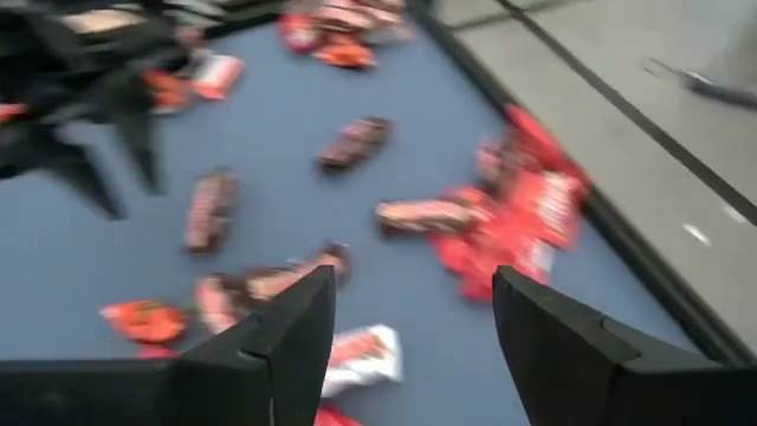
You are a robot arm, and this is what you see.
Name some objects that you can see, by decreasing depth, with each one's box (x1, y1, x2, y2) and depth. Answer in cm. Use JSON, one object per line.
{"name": "screwdriver", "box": [642, 58, 757, 110], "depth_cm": 168.2}
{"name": "red candy wrapper", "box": [278, 13, 322, 53], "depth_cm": 54.0}
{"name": "brown chocolate bar", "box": [319, 117, 393, 169], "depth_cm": 41.6}
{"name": "brown chocolate bar", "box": [477, 140, 520, 196], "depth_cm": 38.9}
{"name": "brown chocolate bar", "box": [186, 169, 238, 253], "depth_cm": 37.9}
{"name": "red candy wrapper", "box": [505, 105, 570, 170], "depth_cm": 37.0}
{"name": "red candy wrapper", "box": [509, 170, 587, 248], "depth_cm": 36.0}
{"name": "brown chocolate bar", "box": [376, 198, 479, 235], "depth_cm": 35.9}
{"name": "red candy wrapper", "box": [429, 233, 471, 273], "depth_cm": 35.2}
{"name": "red candy wrapper", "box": [511, 235, 555, 284], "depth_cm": 33.2}
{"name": "red candy wrapper", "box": [460, 252, 499, 302], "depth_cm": 32.4}
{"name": "orange candy wrapper", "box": [101, 301, 187, 344], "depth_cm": 31.9}
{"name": "white red candy wrapper", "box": [322, 324, 402, 398], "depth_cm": 28.0}

